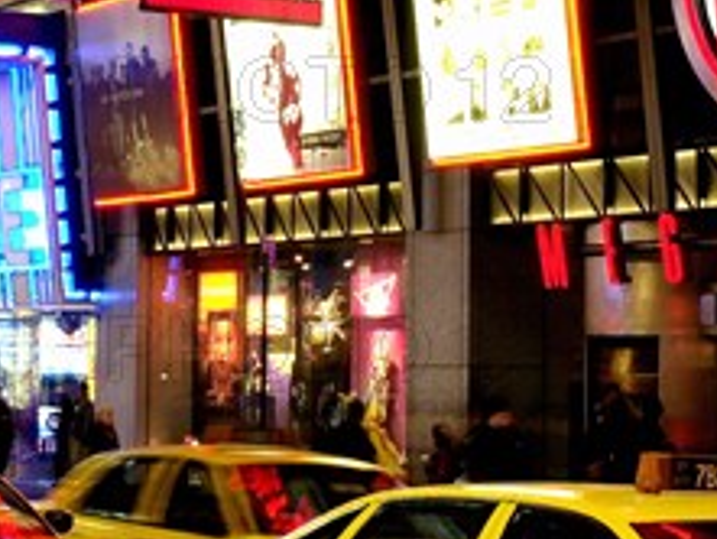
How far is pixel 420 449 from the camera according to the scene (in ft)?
82.7

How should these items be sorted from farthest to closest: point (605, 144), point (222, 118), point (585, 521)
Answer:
point (222, 118) > point (605, 144) > point (585, 521)

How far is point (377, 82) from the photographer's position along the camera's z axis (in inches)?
1005

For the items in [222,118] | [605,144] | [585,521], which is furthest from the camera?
[222,118]

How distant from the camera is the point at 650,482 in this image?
26.0 feet

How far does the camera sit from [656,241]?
23316 mm

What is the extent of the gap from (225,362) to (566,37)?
33.2 ft

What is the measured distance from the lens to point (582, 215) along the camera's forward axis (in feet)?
77.4

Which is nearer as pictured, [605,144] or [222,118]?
[605,144]

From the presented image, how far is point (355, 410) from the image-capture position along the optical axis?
25681 millimetres

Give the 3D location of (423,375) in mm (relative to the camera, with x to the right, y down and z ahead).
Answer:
(756, 1222, 25418)

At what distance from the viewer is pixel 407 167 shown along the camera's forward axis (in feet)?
83.0

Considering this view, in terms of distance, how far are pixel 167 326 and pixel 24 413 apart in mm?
5324

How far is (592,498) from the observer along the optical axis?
773 cm

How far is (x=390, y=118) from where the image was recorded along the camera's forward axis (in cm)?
2577

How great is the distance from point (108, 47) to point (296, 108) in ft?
13.9

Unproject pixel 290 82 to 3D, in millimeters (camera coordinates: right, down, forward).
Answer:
(-823, -2254, 26320)

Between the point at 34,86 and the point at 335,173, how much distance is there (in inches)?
283

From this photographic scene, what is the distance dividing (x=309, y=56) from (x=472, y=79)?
354cm

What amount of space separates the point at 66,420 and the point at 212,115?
6.02 metres

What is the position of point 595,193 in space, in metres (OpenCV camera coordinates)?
(2.54, -0.82, 23.33)

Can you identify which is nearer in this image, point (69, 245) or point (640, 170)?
point (640, 170)
